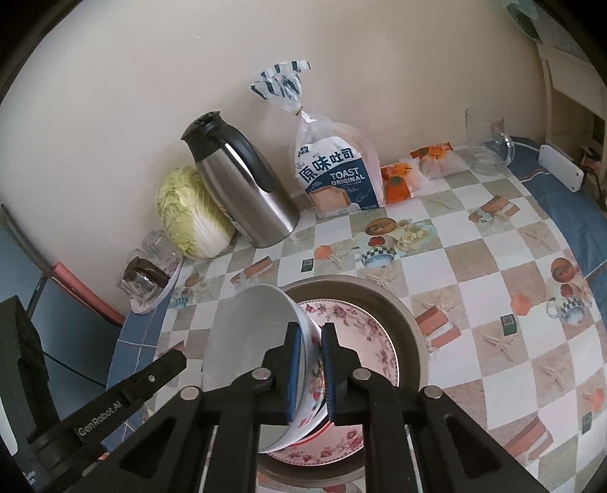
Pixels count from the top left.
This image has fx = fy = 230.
Prompt: distance from camera to the white bowl at 250,341?
[a] 59.9cm
[b] 112.1cm
[c] 17.1cm
[d] 32.0cm
Response: c

Prompt: Please estimate how far point 472,123 lies from point 486,340.
[a] 38.1cm
[b] 18.6cm
Response: a

Prompt: How far back from the lens is point 486,340?
[a] 19.7cm
[b] 63.1cm
[c] 11.0cm
[d] 35.2cm
Response: a

Prompt: What's the depth to point 184,209?
[a] 39.3cm
[b] 19.8cm
Response: a

Prompt: I'd like the distance from the camera to point 281,275.
[a] 18.5cm
[b] 39.4cm
Response: b

Prompt: For this image, determine the depth of point 472,123.
[a] 9.6cm
[b] 29.2cm
[c] 5.5cm
[d] 16.7cm
Response: b

Prompt: Depth ordering question: point 251,126 in front of point 481,318 relative to the camera?
[a] Yes
[b] No
Response: b

